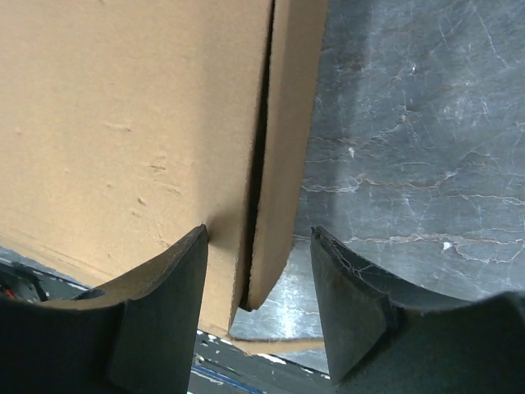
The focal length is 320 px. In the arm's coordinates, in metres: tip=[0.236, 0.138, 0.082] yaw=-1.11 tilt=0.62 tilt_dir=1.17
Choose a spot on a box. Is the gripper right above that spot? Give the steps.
Box: at (156, 116)
Where the gripper would land: (264, 227)
Error right in the image ~ -0.047 m
Error up in the image ~ 0.051 m
Image right, in the arm's axes = (cos(yaw), sin(yaw)) = (cos(-1.11), sin(-1.11)) = (0.445, -0.896)
Image up, in the arm's axes = (-sin(yaw), cos(yaw)) = (0.896, 0.445)
Move = error right * image right + error up * image up = -0.047 * (0.445, -0.896) + 0.051 * (0.896, 0.445) = (0.025, 0.065) m
Target = tip + move = (0.236, 0.138) + (0.025, 0.065) = (0.261, 0.203) m
Length of the move = sqrt(0.025**2 + 0.065**2) = 0.070 m
Lined up (within 0.02 m)? 0.070 >= 0.02, so no
